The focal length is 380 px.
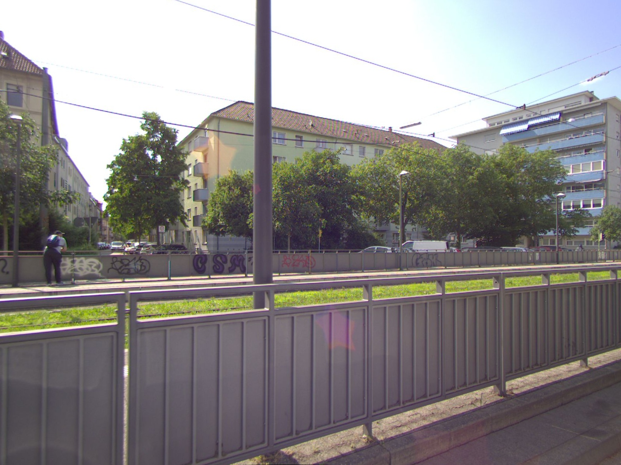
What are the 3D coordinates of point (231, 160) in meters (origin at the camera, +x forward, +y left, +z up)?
(41.09, 8.63, 7.49)

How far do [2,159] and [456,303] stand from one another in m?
20.6

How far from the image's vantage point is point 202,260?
1345cm

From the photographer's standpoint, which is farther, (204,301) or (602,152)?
(602,152)

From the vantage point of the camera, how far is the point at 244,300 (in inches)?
386

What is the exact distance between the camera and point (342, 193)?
2956 centimetres

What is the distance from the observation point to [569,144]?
6328cm

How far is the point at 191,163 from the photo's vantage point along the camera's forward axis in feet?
153

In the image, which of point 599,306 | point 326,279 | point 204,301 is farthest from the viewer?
point 326,279

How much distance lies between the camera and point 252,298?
9946 millimetres

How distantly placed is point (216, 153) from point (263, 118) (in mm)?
39842

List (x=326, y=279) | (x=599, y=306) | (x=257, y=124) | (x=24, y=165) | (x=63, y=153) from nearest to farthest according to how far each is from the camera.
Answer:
1. (x=257, y=124)
2. (x=599, y=306)
3. (x=326, y=279)
4. (x=24, y=165)
5. (x=63, y=153)

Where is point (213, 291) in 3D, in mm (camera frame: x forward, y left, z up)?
(11103, 2865, -1664)

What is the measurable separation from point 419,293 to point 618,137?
7294 cm

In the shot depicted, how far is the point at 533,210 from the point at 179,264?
42641mm

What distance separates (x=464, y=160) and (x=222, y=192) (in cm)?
2630

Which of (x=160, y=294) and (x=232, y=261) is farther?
(x=232, y=261)

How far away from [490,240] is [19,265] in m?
44.0

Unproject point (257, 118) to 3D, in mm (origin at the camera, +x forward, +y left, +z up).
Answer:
(2158, 299, 621)

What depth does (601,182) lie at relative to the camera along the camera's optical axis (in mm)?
60948

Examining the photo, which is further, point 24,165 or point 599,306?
point 24,165

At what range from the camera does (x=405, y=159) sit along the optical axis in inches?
1399

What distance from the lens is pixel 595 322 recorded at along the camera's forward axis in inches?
165
